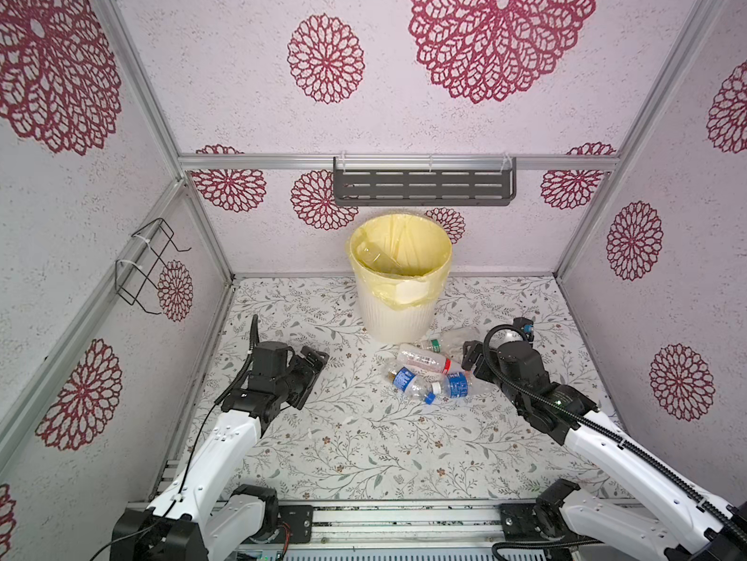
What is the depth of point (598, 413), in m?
0.526
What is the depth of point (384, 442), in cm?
87.1
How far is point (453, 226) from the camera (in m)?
1.141
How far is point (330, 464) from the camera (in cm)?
83.5
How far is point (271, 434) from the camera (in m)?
0.882
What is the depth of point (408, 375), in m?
0.923
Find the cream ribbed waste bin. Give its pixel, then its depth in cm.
(375, 317), 110.8 cm
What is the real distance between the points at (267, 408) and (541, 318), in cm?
89.4
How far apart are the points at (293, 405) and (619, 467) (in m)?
0.589
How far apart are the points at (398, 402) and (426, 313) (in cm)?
25.0
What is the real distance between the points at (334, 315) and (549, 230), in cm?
75.1
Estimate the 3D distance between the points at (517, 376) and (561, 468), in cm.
40.8
